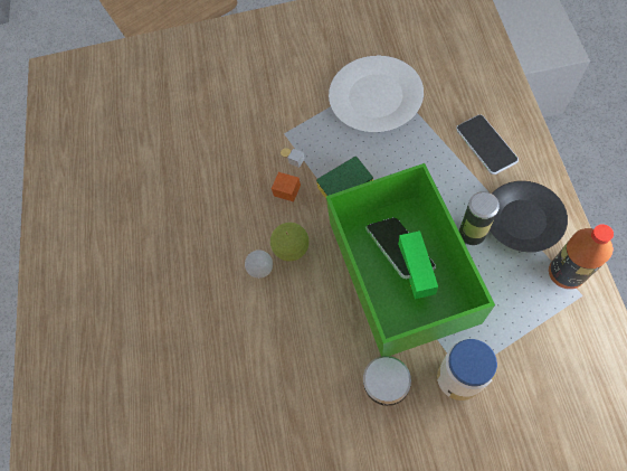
Operator: The can at (x=478, y=217) to the sponge at (x=343, y=177), how far? A rough figure will do.
Robot: 30cm
Operator: Tell me how far into the scene the bottle at (x=581, y=256) sits, measured from the camera. A rough figure will do.
Robot: 96cm
Operator: Tell me: the can at (x=478, y=217) or the sponge at (x=343, y=177), which is nearer the camera?
Robot: The can
Operator: Distance of the ball at (x=258, y=264) from the lens? A rough figure will do.
Robot: 110cm
